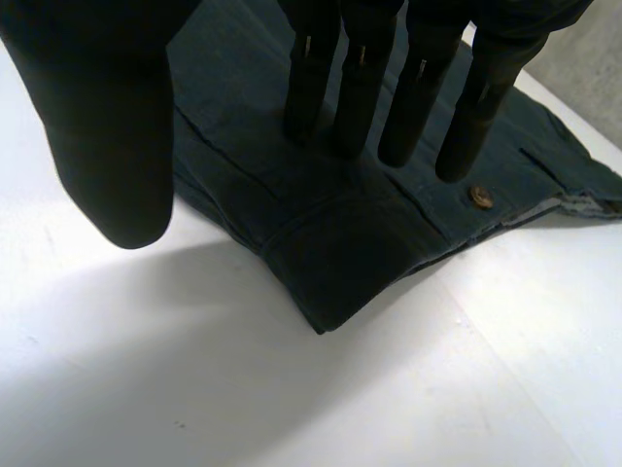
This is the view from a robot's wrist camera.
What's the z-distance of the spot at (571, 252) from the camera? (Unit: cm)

26.4

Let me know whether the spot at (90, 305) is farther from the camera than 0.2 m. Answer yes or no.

no

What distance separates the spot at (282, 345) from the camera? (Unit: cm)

15.8

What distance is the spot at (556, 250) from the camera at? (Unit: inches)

10.2

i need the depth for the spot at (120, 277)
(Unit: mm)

152

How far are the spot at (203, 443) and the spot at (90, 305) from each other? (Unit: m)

0.065

